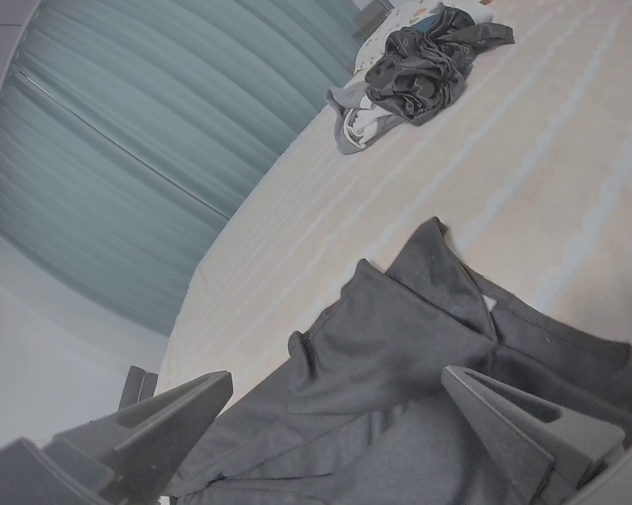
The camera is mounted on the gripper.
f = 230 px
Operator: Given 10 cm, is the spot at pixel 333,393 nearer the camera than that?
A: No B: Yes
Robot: A
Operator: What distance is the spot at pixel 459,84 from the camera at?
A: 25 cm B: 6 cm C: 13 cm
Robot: A
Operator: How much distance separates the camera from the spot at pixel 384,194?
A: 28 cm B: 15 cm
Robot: A
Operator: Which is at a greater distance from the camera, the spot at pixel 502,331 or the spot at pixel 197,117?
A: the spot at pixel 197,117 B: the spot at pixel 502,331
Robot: A
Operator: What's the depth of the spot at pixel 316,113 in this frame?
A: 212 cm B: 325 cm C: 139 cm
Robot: C
